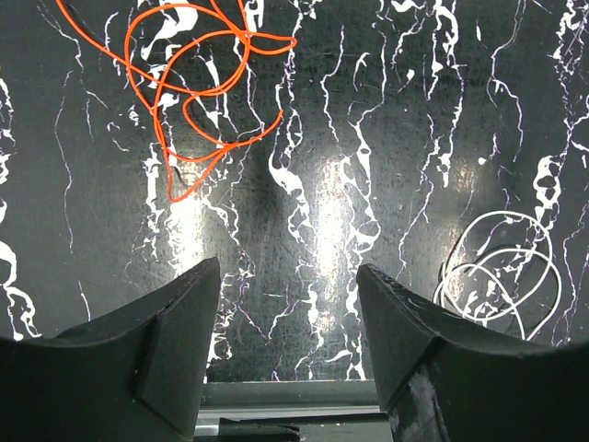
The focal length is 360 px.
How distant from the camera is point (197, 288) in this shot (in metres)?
0.110

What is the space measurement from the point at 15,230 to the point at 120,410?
26.8 cm

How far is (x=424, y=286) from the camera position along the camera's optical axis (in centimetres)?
30.5

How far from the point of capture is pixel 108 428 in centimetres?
6.3

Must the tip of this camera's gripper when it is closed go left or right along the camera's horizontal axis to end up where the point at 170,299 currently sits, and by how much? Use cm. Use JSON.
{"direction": "left", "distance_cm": 3.2}

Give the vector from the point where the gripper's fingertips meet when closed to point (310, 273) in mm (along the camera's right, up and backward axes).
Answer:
(14, -21, -143)

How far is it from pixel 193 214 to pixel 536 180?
27.9 cm

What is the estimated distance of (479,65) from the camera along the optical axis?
10.69 inches

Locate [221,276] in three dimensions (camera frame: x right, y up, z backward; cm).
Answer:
(-5.9, -4.2, -28.6)

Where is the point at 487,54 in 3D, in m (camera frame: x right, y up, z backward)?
(0.146, 0.129, -0.270)

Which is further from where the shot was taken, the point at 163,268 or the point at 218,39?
the point at 163,268

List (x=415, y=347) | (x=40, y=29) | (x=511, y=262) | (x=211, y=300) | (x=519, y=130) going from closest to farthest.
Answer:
(x=415, y=347) < (x=211, y=300) < (x=40, y=29) < (x=519, y=130) < (x=511, y=262)

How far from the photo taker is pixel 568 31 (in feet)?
0.895

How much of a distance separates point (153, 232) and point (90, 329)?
0.211 meters

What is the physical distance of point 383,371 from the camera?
0.373 feet

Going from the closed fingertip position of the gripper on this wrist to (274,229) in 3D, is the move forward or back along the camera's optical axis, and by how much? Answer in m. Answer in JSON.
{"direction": "forward", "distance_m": 0.133}

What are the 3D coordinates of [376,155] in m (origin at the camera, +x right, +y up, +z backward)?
(0.063, 0.054, -0.278)

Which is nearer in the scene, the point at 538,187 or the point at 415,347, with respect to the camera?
the point at 415,347

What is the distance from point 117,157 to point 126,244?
0.214ft

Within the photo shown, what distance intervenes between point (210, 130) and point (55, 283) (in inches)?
6.63

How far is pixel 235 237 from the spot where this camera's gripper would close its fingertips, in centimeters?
13.9

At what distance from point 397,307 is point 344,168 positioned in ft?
0.624

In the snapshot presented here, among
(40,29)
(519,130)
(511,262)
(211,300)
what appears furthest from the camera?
(511,262)

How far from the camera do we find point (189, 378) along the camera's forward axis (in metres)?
0.104

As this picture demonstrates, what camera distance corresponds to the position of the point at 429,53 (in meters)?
0.266

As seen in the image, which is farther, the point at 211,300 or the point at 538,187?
the point at 538,187

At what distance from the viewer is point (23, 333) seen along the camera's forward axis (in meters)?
0.280
